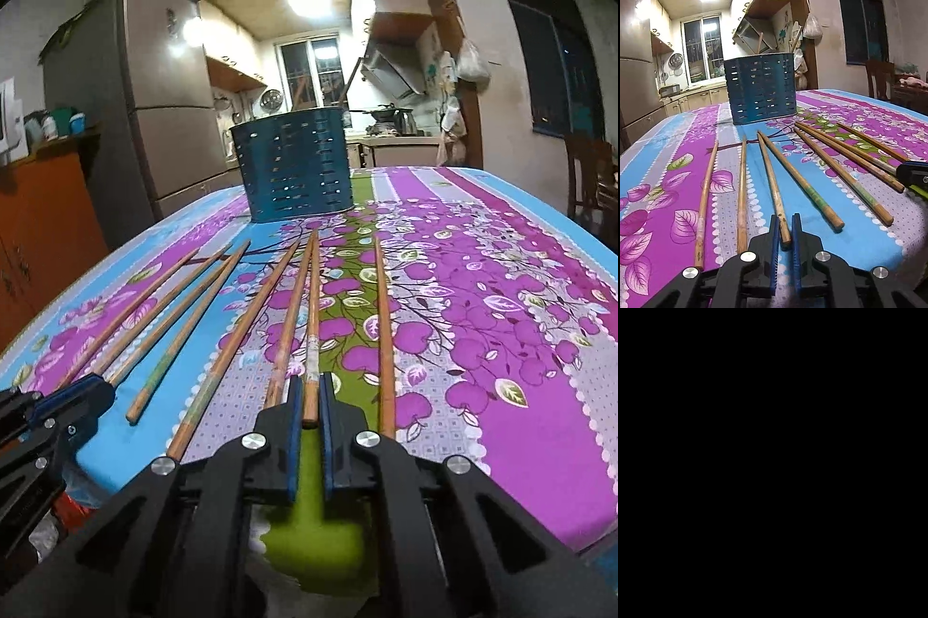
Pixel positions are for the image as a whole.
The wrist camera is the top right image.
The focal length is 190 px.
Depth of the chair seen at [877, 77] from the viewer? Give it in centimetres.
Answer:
173.1 cm
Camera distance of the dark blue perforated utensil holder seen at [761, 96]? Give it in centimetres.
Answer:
37.5 cm
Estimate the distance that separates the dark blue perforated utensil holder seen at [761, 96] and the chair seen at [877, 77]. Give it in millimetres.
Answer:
1919 mm
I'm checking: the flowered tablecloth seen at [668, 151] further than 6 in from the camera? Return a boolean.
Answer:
true
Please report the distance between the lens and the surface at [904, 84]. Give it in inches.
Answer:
43.5 in
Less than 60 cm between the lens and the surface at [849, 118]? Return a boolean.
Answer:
true
